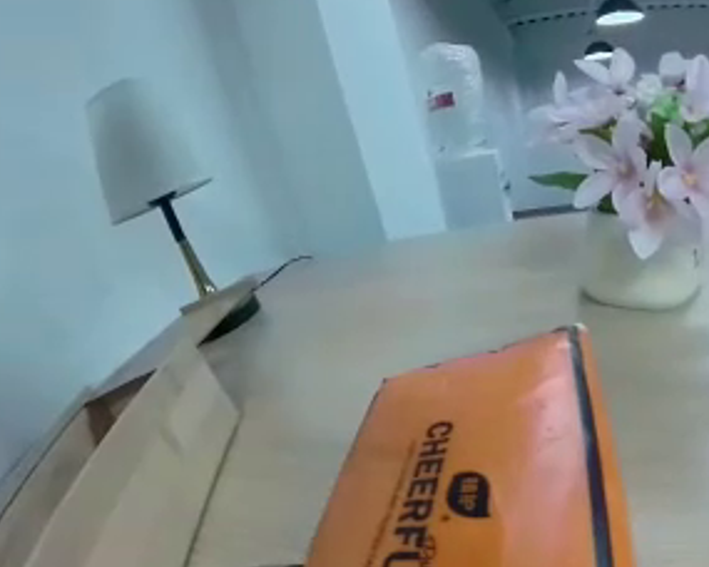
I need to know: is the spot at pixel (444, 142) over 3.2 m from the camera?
No.

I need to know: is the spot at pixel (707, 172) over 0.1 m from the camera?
Yes.

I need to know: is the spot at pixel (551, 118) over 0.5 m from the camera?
No.

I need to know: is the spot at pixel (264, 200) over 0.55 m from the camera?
Yes.

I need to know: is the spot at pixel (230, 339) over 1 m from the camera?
No.

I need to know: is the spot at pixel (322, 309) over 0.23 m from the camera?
Yes.

